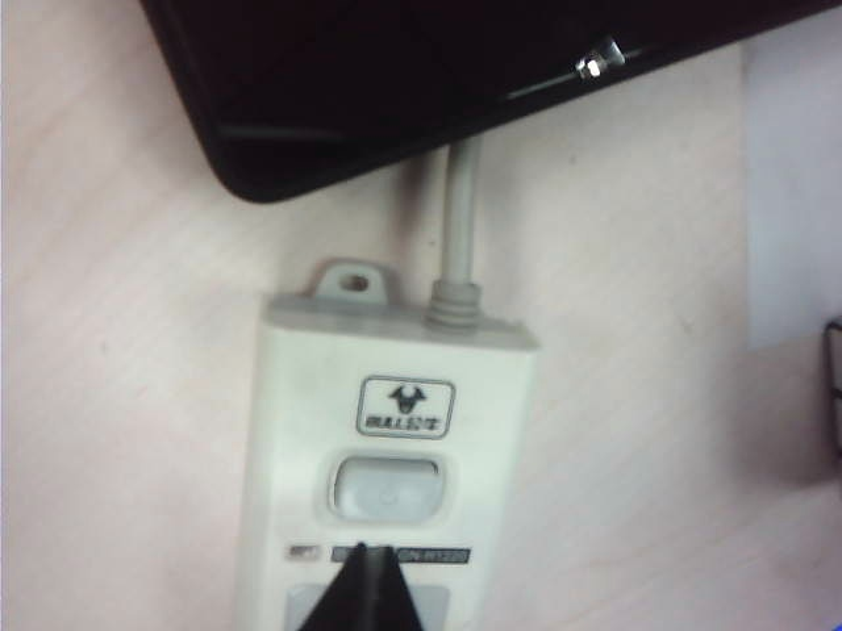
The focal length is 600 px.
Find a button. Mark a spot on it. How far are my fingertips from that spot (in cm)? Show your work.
Where the fingertips would meet: pixel (373, 556), depth ≈ 9.5 cm
Button: pixel (387, 484), depth ≈ 12.1 cm
Ahead = object depth - fingertip depth = 12.1 - 9.5 = 2.6 cm
Right of the fingertips ≈ 0.0 cm
Down from the fingertips ≈ -0.4 cm
Total distance = √(ahead² + right² + down²) = √(2.6² + 0.0² + (-0.4)²) = 2.6 cm
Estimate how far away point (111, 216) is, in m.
0.13
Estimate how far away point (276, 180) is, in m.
0.11
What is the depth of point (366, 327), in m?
0.11
